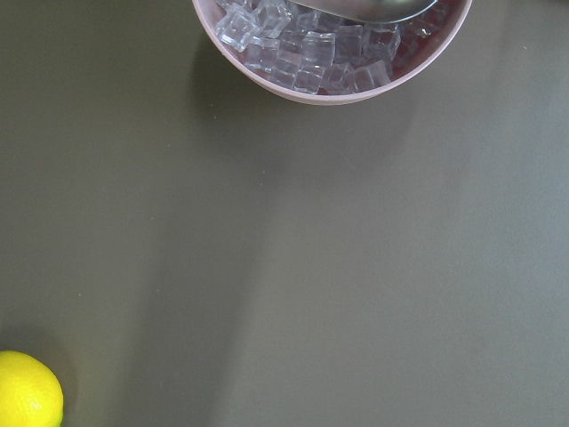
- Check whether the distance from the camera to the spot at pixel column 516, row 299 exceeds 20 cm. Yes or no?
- Yes
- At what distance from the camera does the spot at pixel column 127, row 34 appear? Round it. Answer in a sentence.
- The camera is 38 cm from the spot at pixel column 127, row 34.
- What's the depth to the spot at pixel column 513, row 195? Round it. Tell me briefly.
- About 36 cm.
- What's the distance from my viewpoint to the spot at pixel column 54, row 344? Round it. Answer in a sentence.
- It's roughly 37 cm from the lens.
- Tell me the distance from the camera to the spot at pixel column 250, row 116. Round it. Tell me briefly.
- Depth: 37 cm.
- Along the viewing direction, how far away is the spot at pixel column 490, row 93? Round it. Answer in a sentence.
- The camera is 37 cm from the spot at pixel column 490, row 93.
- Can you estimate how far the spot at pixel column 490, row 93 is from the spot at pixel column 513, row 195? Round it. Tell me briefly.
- Around 9 cm, point to point.
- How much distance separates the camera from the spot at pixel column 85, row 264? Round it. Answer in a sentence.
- Its depth is about 37 cm.
